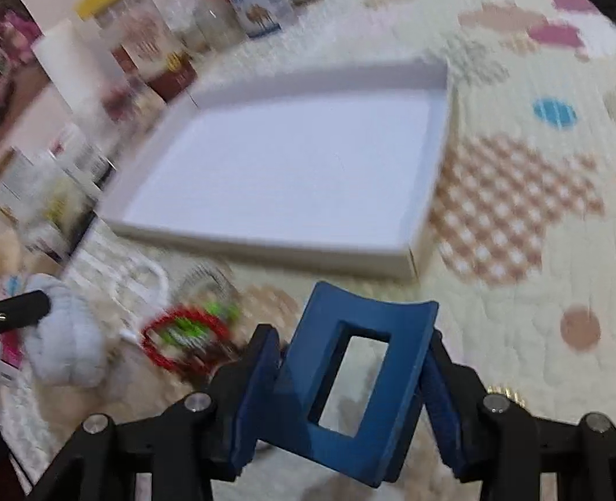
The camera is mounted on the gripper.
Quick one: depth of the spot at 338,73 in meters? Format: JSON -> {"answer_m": 0.331}
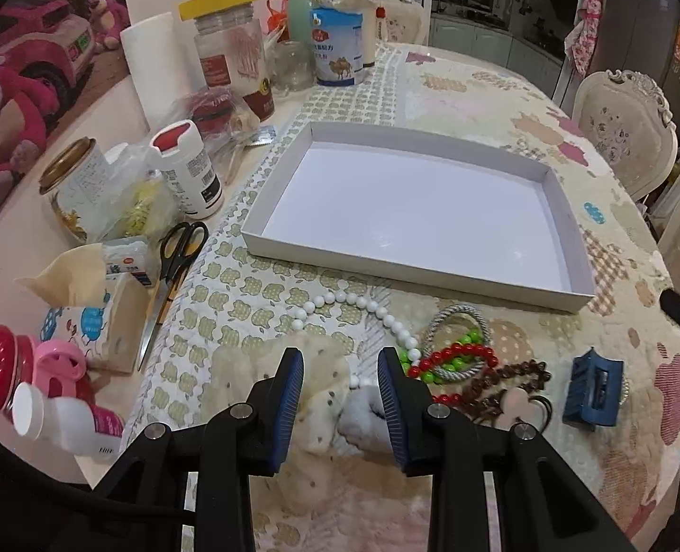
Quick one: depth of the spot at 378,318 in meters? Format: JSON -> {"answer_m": 0.232}
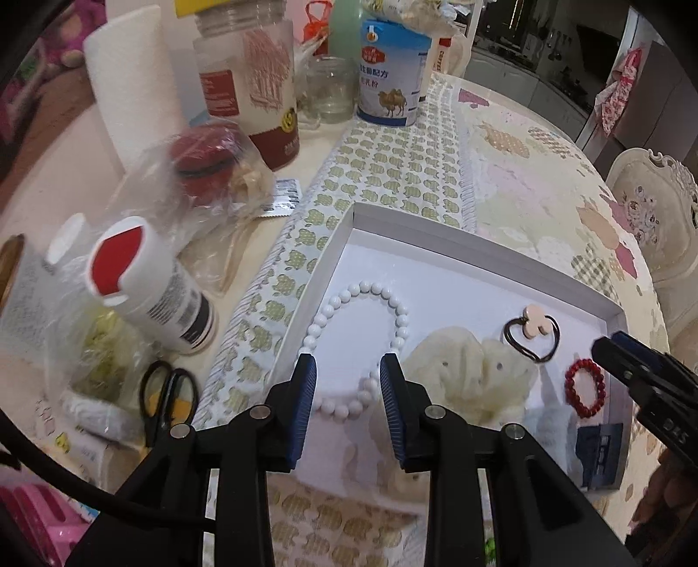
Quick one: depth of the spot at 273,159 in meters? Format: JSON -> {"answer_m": 0.281}
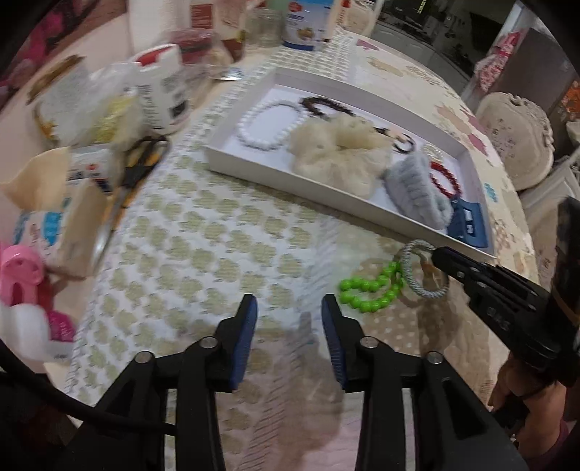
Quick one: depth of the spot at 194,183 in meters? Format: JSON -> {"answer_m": 0.191}
